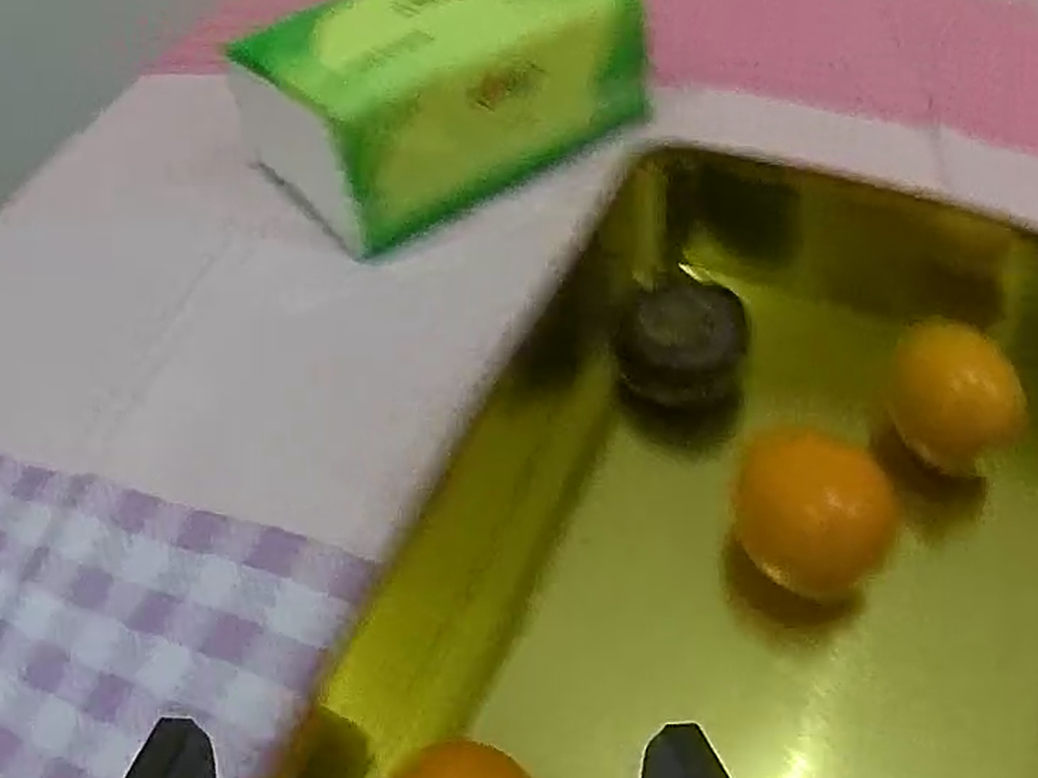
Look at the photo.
<question>Any idea how wide the dark round fruit @ (x=685, y=338) is? Give it in m. Leave out the unit.</question>
<answer>0.035</answer>
<question>In this picture, how far from the camera is the dark round fruit @ (x=685, y=338)? Give it in m. Leave out the unit.</question>
<answer>0.217</answer>
<question>What's the depth of the gold metal tray in this frame? Give it in m. Leave out the unit.</question>
<answer>0.161</answer>
<question>distance camera the green tissue pack
Give it in m. Leave out the unit.</question>
<answer>0.254</answer>
